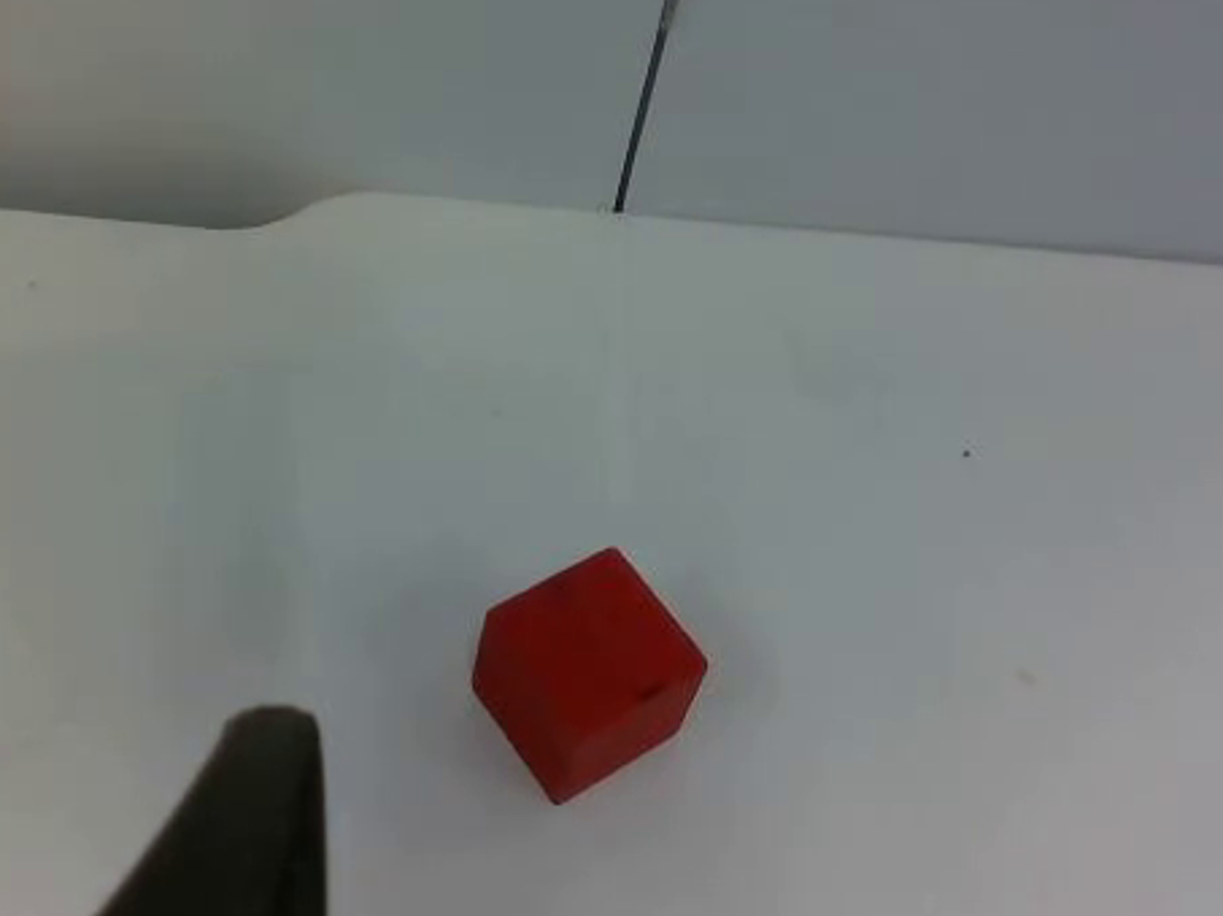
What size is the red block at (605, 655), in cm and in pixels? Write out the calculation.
Actual size ~ 6.8 cm
Endpoints: (502, 729), (669, 610)
Size in pixels = sqrt((669 - 502)**2 + (729 - 610)**2) = 205 px
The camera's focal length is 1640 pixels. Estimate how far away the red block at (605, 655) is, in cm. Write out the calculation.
Depth = focal length * actual size / size in pixels = 1640 * 6.8 / 205 = 54.4 cm
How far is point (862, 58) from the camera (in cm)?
62.8
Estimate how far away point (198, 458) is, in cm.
60.7
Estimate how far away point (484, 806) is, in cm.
52.3
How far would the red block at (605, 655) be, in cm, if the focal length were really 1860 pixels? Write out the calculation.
Depth = focal length * actual size / size in pixels = 1860 * 6.8 / 205 = 61.7 cm
